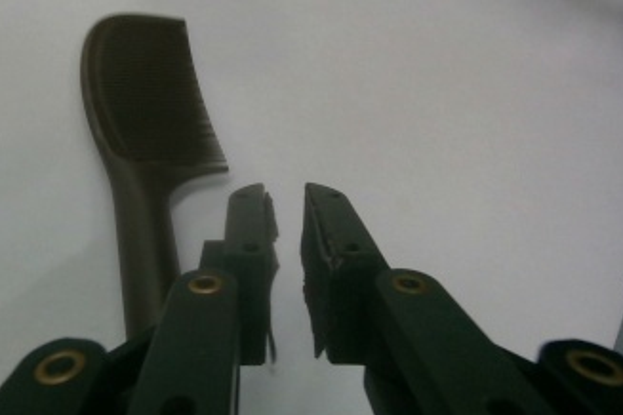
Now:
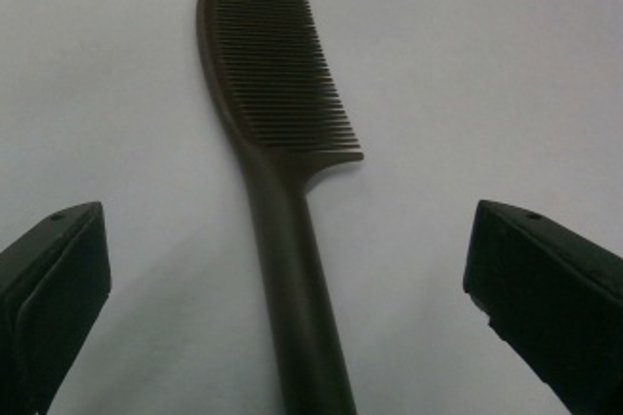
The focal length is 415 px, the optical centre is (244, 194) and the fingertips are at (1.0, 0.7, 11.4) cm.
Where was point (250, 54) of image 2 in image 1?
[129, 86]
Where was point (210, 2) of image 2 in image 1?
[96, 44]
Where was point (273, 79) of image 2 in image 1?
[148, 106]
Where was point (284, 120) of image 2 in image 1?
[155, 139]
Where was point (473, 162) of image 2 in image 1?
[335, 174]
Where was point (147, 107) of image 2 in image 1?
[26, 131]
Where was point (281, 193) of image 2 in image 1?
[142, 196]
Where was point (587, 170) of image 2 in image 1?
[435, 180]
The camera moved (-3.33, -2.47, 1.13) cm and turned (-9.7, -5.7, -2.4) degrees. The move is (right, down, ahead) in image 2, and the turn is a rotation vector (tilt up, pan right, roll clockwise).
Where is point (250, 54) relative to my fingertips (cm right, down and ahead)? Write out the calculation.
In image 1: (129, 86)
Lens distortion: small
Without the rotation = (129, 86) rotated by (9.7, 5.7, 2.4) degrees = (173, 6)
Shift in x = 173 - 250 = -77 px
Pixels from centre = 173 - 244 = -71 px
Depth = (focal length * move right - pixels from centre * move ahead) / shift = (415 * (-3.33) - (-71) * 1.13) / (-77) = (-1381.95 - (-80.23)) / (-77) = -1301.72 / (-77) = 16.9 cm
Right of the camera = (x - centre x) * depth / focal length = (250 - 244) * 16.9 / 415 = 0.2 cm
Down from the camera = (y - centre y) * depth / focal length = (54 - 194) * 16.9 / 415 = -5.7 cm
From the fingertips = (right, down, depth) - fingertips = (0.2, -5.7, 16.9) - (1.0, 0.7, 11.4) = (-0.8, -6.4, 5.5) cm
If I closed now, would that point be between the fingertips? no
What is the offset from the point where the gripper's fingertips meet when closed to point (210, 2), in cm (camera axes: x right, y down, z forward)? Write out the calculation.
In image 1: (96, 44)
Lens distortion: small
Without the rotation = (96, 44) rotated by (9.7, 5.7, 2.4) degrees = (139, -41)
Shift in x = 139 - 210 = -71 px
Pixels from centre = 139 - 244 = -105 px
Depth = (focal length * move right - pixels from centre * move ahead) / shift = (415 * (-3.33) - (-105) * 1.13) / (-71) = (-1381.95 - (-118.65)) / (-71) = -1263.3 / (-71) = 17.8 cm
Right of the camera = (x - centre x) * depth / focal length = (210 - 244) * 17.8 / 415 = -1.5 cm
Down from the camera = (y - centre y) * depth / focal length = (2 - 194) * 17.8 / 415 = -8.2 cm
From the fingertips = (right, down, depth) - fingertips = (-1.5, -8.2, 17.8) - (1.0, 0.7, 11.4) = (-2.5, -8.9, 6.4) cm
If I closed now, would that point be between the fingertips? no
